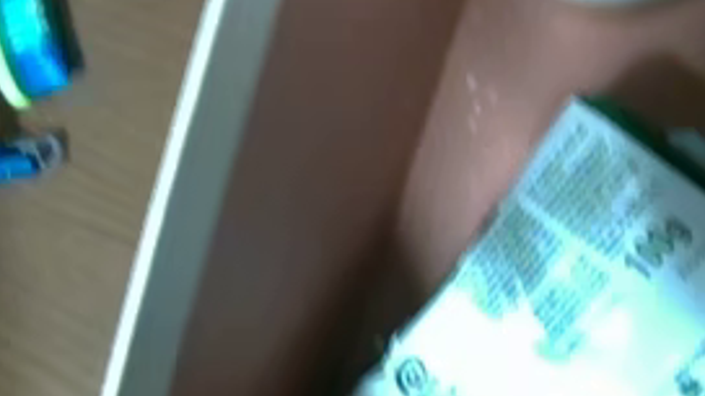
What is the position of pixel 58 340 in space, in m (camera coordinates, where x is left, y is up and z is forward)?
(0.079, -0.038, 0.220)

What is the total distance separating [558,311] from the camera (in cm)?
14.4

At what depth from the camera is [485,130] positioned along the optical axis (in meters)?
0.177

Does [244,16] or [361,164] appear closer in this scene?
[244,16]

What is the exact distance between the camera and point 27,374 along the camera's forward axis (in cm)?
22.5

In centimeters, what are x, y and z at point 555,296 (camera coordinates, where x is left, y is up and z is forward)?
(-3.5, -1.7, 14.4)

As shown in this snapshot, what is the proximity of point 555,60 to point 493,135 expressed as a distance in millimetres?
19

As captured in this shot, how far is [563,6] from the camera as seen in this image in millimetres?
171

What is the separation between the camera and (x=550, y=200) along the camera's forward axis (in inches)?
5.73

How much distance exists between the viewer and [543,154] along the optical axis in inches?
5.82

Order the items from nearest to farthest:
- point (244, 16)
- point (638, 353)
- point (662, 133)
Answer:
point (244, 16), point (638, 353), point (662, 133)

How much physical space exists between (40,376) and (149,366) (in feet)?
0.424

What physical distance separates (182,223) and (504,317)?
6.6 centimetres

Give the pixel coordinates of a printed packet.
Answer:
(589, 376)

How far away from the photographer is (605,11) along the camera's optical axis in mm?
169

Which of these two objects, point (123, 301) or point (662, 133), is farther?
point (123, 301)

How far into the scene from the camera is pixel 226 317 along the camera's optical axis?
0.408ft

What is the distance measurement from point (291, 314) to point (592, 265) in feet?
0.172
